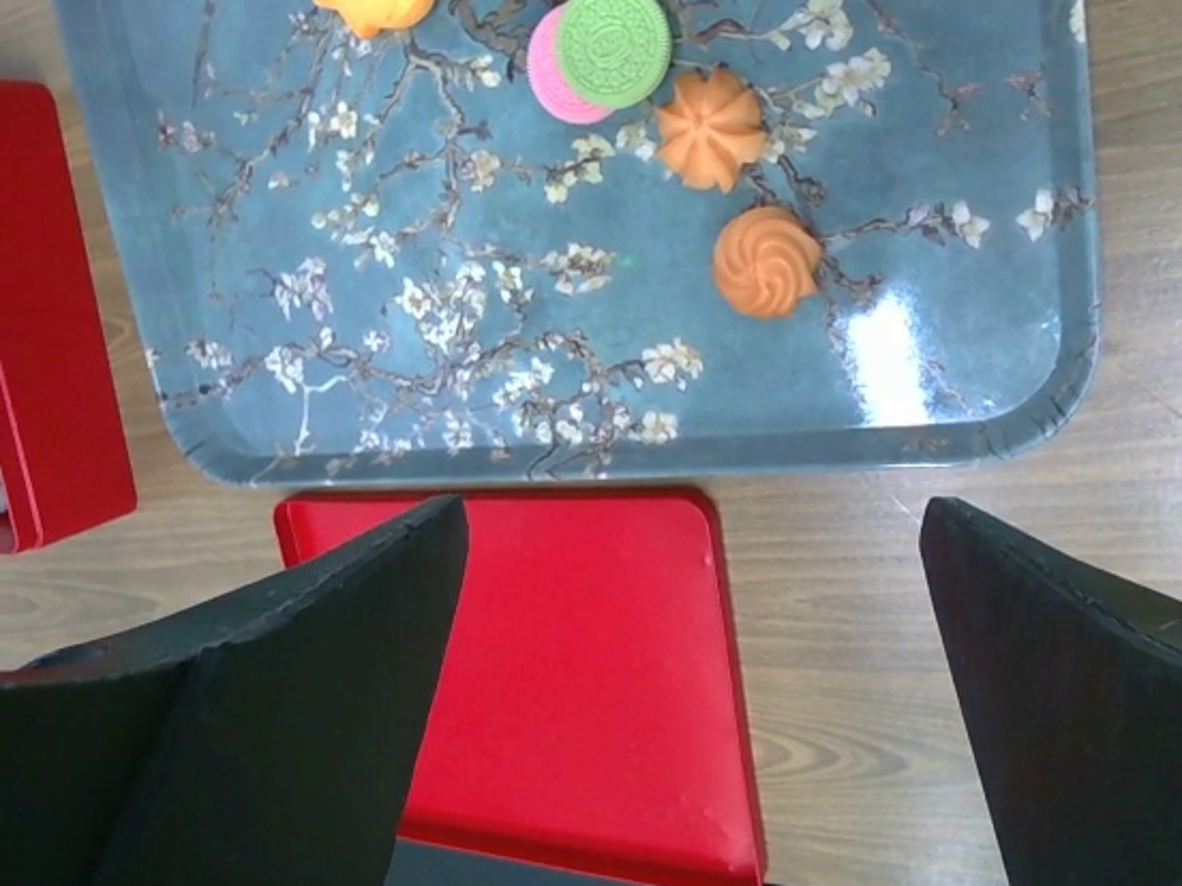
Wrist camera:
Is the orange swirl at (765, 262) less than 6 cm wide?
yep

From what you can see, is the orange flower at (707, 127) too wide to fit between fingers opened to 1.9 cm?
yep

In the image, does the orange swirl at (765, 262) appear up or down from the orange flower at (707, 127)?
down

